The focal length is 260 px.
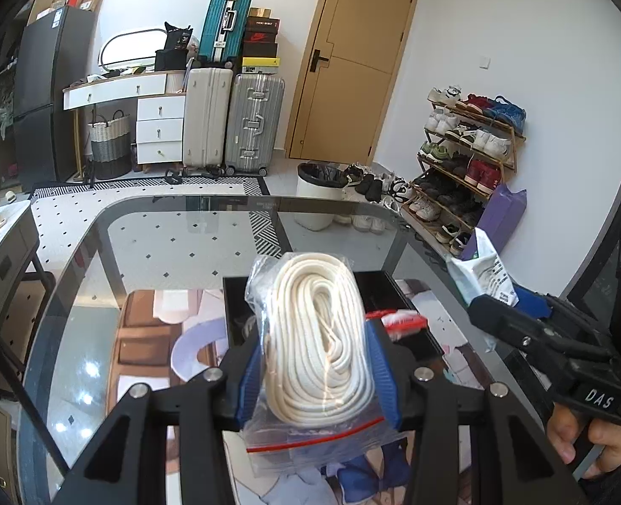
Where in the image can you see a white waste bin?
[319,196]

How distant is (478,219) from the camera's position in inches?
51.69

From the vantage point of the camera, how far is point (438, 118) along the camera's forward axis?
1.407 m

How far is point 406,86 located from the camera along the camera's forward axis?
197.7 cm

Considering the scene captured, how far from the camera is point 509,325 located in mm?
102

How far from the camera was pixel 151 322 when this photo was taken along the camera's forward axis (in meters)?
0.244

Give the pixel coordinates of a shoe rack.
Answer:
(469,153)

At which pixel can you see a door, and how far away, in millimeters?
(350, 69), 1919 millimeters

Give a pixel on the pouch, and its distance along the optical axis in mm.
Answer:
(486,272), 146 mm

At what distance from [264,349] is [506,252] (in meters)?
1.723

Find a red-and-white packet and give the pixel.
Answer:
[399,318]

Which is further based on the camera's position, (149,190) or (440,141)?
(440,141)

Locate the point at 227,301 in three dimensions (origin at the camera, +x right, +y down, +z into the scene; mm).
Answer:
(-69, 41, 207)

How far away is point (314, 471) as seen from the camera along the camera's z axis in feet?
0.522

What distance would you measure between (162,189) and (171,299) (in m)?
1.449

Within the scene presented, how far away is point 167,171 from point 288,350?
1.904 meters

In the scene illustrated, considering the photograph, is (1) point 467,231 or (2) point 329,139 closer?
(1) point 467,231

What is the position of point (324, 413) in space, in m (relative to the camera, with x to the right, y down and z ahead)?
(0.005, 0.066, 0.091)

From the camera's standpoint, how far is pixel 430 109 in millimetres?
1782

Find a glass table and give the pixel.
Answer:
[160, 238]

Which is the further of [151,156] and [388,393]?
[151,156]

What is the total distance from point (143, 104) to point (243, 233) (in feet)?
5.262

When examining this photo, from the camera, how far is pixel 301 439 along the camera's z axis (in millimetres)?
94
